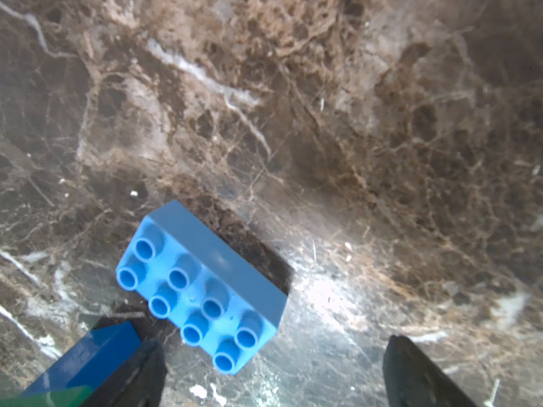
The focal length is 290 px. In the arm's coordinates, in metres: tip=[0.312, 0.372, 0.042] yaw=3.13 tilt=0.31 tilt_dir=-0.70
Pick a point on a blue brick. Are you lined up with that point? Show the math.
Blue brick: at (202, 288)
Where the gripper would land: (293, 305)
Offset right in the picture ≈ -0.032 m
Offset up in the picture ≈ 0.012 m
Picture right, in the arm's axes = (cos(yaw), sin(yaw)) = (cos(3.13), sin(3.13)) = (-1.000, 0.012)
Picture up, in the arm's axes = (-sin(yaw), cos(yaw)) = (-0.012, -1.000)
Move = offset right × picture right + offset up × picture up = -0.032 × (-1.000, 0.012) + 0.012 × (-0.012, -1.000) = (0.032, -0.012) m
Goal = tip + move = (0.312, 0.372) + (0.032, -0.012) = (0.344, 0.360) m
Length of the move = √(0.032² + (-0.012)²) = 0.034 m
Lined up (within 0.02 m)? 0.034 ≥ 0.02, so no
